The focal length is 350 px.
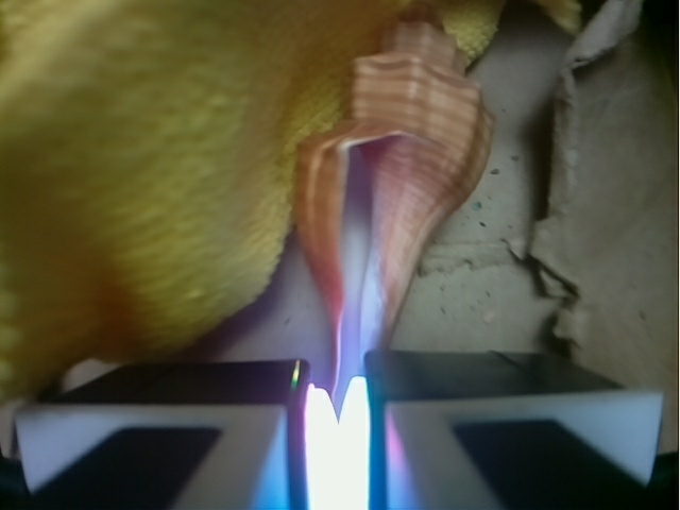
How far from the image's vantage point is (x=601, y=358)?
0.076 m

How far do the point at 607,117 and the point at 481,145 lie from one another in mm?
47

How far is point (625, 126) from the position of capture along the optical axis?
8.0 cm

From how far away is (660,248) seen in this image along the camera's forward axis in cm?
7.9

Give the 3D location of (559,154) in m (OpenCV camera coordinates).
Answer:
(0.050, -0.022, 0.071)

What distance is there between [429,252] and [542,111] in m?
0.046

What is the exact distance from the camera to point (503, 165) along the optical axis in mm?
80

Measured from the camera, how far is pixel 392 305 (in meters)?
0.067

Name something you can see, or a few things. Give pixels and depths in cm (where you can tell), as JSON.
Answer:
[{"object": "shell", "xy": [398, 203], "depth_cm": 6.3}, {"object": "yellow terry cloth", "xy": [139, 171]}]

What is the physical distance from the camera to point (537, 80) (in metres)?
0.082

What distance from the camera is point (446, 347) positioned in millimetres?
76

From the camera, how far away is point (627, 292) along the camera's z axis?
0.078 meters

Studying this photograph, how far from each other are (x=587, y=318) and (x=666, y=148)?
51mm

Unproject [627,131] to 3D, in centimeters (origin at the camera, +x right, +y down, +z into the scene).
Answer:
(7.6, -3.2, 8.0)

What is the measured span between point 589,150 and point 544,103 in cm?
1.6
